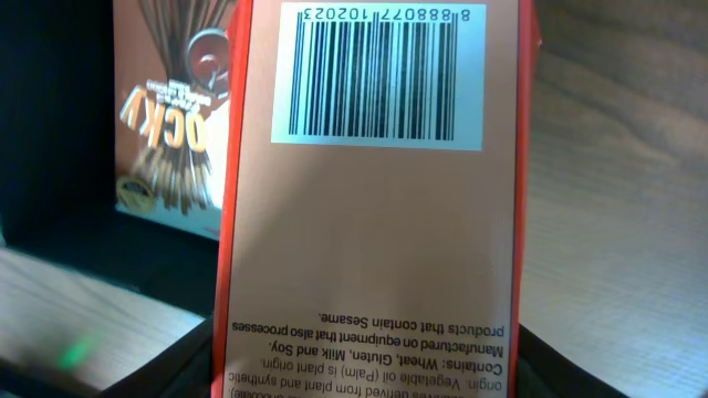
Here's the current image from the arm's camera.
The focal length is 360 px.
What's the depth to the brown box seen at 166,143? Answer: 22.5 cm
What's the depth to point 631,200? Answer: 19.7 cm
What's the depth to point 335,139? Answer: 6.8 cm
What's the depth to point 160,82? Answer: 21.1 cm
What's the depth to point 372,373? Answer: 6.5 cm
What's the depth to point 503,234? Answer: 6.5 cm
